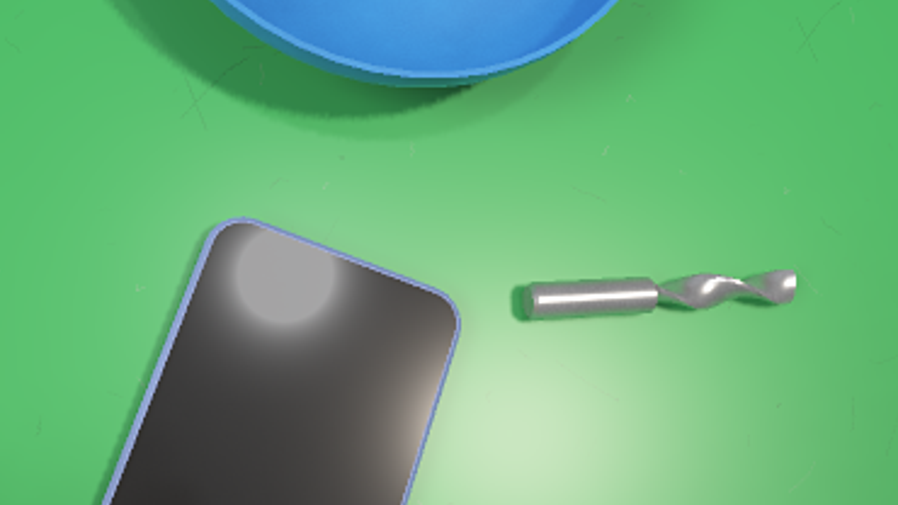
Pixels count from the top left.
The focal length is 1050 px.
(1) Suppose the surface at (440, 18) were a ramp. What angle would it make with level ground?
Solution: about 24°
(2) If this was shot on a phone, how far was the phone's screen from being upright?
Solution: about 70°
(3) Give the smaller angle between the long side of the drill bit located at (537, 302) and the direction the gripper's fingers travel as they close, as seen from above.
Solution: about 6°
